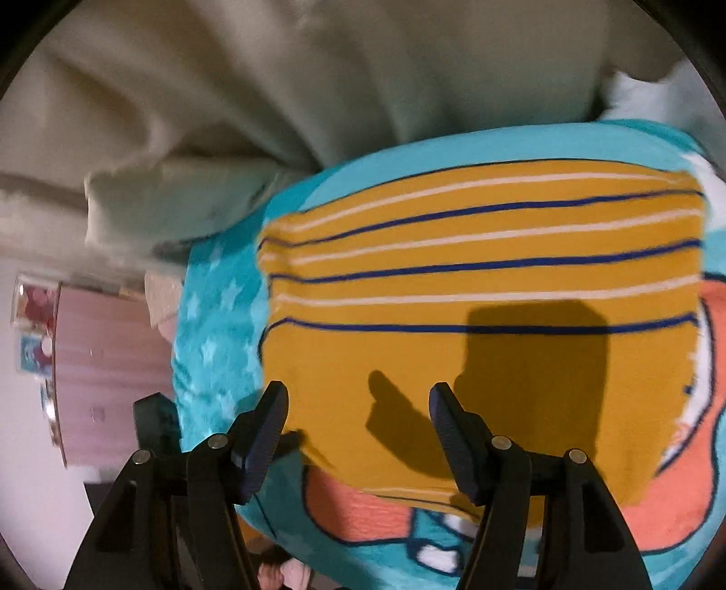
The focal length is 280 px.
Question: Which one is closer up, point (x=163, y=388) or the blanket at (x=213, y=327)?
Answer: The blanket at (x=213, y=327)

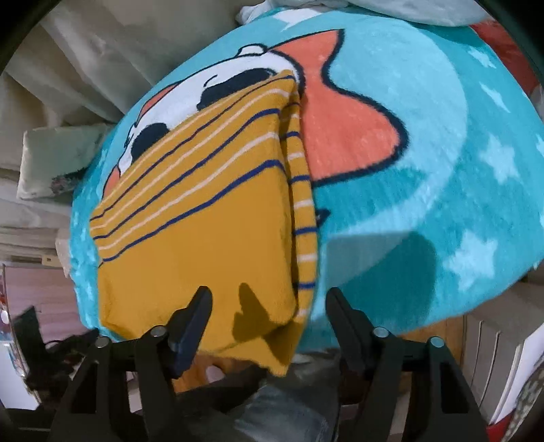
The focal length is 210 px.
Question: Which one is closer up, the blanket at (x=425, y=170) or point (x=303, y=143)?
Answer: The blanket at (x=425, y=170)

